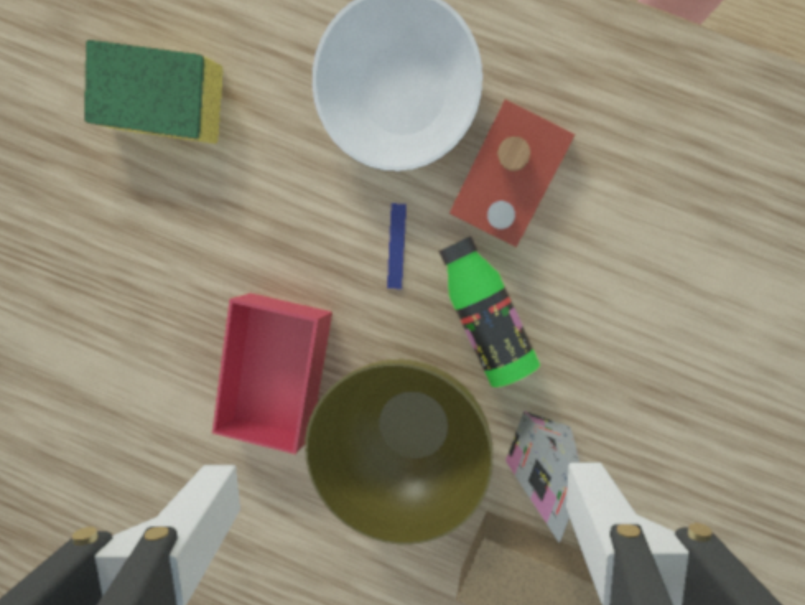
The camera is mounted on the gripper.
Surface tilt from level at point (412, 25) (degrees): 41°
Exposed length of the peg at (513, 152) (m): 0.018 meters
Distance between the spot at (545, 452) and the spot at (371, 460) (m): 0.161 meters
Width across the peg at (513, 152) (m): 0.024 meters
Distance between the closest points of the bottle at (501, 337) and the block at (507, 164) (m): 0.008 meters
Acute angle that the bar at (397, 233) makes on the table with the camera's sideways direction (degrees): 87°
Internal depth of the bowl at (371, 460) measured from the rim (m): 0.074 meters
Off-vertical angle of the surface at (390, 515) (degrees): 21°
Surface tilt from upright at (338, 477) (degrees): 20°
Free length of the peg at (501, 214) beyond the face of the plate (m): 0.021 meters
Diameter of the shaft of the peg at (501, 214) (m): 0.021 meters
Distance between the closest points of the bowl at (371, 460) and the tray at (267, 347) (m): 0.021 meters
